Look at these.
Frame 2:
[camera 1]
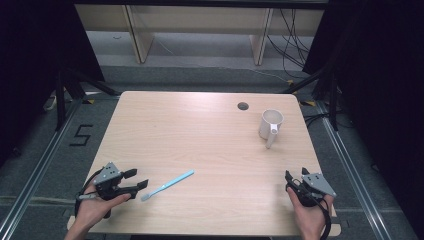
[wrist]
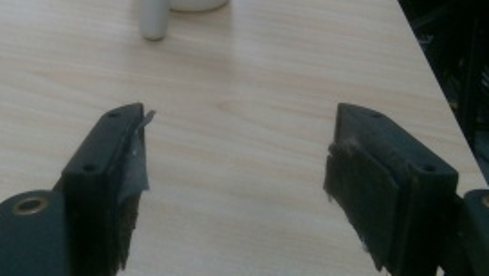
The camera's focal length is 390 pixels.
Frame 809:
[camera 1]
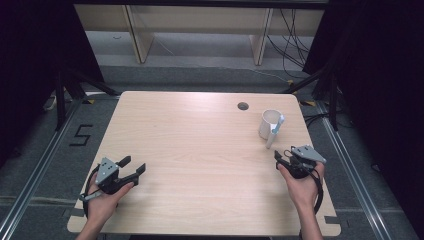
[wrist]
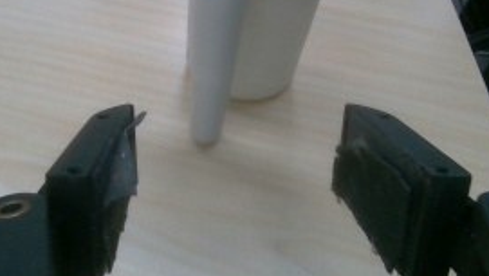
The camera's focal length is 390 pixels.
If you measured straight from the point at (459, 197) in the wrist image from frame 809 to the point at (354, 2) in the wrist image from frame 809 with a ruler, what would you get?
29.8 cm
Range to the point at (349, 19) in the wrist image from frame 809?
32.1 cm
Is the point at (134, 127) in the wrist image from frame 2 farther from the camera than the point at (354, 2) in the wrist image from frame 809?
no
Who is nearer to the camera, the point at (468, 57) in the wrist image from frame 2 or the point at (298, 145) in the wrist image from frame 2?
the point at (298, 145) in the wrist image from frame 2
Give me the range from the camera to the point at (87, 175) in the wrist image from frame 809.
6.5 cm
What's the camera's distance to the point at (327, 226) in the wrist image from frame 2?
16.0 cm
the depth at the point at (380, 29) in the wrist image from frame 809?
31.5 cm
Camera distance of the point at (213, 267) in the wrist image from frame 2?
14.0 cm
